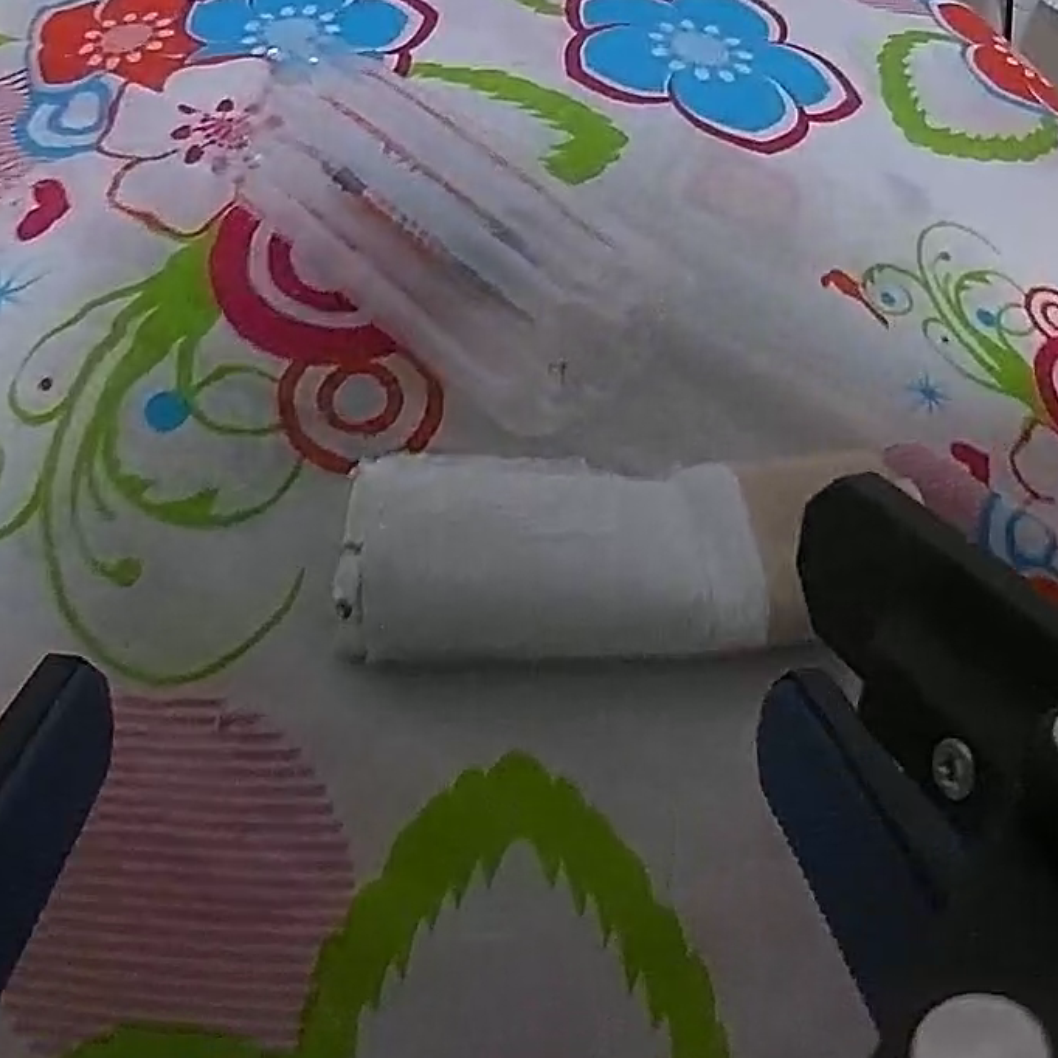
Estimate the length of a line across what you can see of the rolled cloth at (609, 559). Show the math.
Real size ≈ 2.9 cm
Edge pixels: (608, 471), (611, 659)
Size in pixels = √((611 − 608)² + (659 − 471)²) = 188 px
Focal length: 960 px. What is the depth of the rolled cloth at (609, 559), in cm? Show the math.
Depth = focal length × real size / size in pixels = 960 × 2.9 / 188 = 14.8 cm
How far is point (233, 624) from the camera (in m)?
0.15
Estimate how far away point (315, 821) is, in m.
0.13
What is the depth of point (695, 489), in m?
0.15
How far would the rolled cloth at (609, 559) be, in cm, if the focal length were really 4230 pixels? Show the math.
Depth = focal length × real size / size in pixels = 4230 × 2.9 / 188 = 65.2 cm
